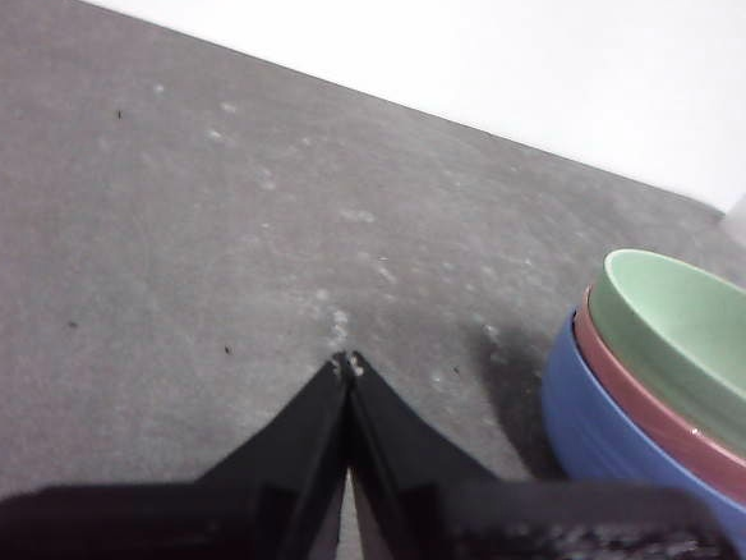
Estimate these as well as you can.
From the fingertips, how far forward (along the gripper axis) is the red bowl at pixel (678, 437)?
a. 40 millimetres
b. 28 millimetres
c. 58 millimetres
d. 83 millimetres
Answer: d
Which way should the end effector shift to line up with the green bowl at pixel (671, 317), left or right?
a. left
b. right
Answer: b
How far left or right of the fingertips is the blue bowl at pixel (597, 441)?
a. right 116 millimetres
b. left 116 millimetres
Answer: a
Report the horizontal and vertical correction that brings the gripper in line with the red bowl at pixel (678, 437).
a. left 136 millimetres, then down 83 millimetres
b. right 136 millimetres, then up 83 millimetres
c. right 136 millimetres, then down 83 millimetres
d. left 136 millimetres, then up 83 millimetres
Answer: c
find the forward offset of the blue bowl at pixel (597, 441) from the fingertips along the gripper's pointing direction
a. 62 millimetres
b. 109 millimetres
Answer: b
